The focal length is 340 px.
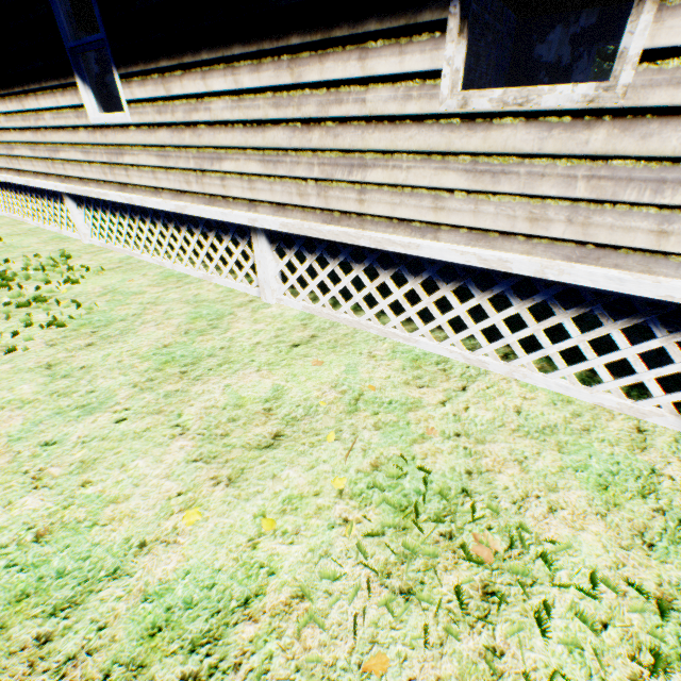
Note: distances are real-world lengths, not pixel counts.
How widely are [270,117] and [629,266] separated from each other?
3.07 meters

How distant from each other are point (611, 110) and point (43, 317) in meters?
5.61

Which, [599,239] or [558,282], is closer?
[599,239]

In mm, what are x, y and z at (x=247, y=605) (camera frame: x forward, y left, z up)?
(1594, 436, -1243)

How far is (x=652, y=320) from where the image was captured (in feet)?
7.47

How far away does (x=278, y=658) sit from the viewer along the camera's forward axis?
1.44m

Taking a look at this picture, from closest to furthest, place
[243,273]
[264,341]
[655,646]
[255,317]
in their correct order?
[655,646], [264,341], [255,317], [243,273]

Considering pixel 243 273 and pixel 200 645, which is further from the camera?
pixel 243 273

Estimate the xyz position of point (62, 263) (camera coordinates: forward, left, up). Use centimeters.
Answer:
(561, 459, 127)

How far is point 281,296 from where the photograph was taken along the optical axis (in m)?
4.28

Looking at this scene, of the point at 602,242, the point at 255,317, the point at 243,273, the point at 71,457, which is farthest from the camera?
the point at 243,273

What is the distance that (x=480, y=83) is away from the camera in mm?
8070

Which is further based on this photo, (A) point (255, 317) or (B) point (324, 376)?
(A) point (255, 317)

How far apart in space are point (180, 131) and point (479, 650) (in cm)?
501

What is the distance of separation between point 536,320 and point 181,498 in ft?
12.6

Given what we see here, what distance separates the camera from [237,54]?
3.02 m

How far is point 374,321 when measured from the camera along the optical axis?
363cm

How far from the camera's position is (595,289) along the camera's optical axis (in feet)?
7.72

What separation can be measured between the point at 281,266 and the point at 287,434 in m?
2.22

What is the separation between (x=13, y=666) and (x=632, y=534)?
3.00 m

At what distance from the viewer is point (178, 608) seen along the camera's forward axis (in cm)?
159

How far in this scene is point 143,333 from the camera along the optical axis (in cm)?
373

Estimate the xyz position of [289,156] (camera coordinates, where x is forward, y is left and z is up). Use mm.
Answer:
(3184, 473, 1716)
